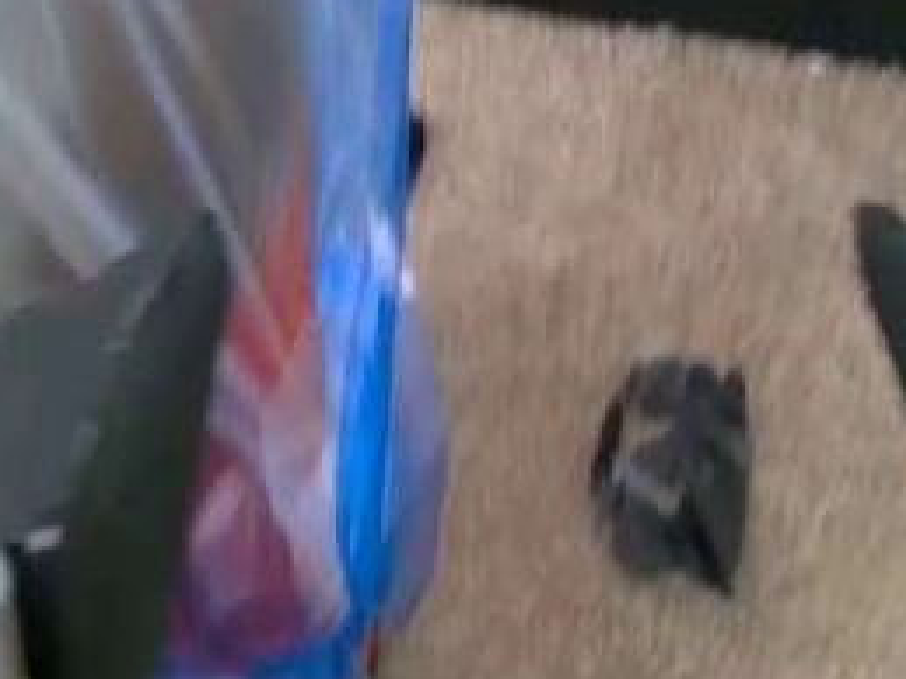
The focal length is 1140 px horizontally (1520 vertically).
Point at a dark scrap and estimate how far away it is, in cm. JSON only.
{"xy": [676, 463], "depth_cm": 37.0}
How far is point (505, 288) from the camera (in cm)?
44.4
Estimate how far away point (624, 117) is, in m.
0.488
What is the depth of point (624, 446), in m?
0.379
